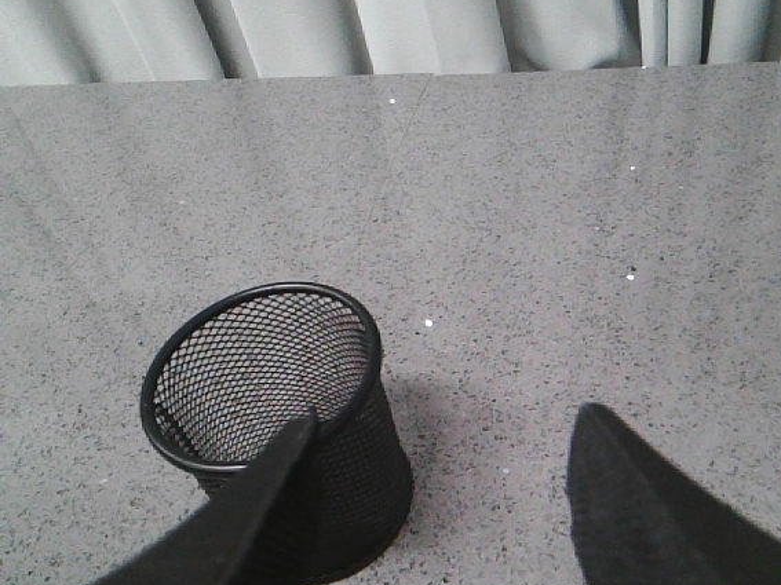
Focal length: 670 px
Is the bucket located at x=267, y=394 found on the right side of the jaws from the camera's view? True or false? false
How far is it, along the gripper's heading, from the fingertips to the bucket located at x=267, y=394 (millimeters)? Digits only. 179
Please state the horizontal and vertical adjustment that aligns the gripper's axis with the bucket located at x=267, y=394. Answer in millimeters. left: 81; down: 91
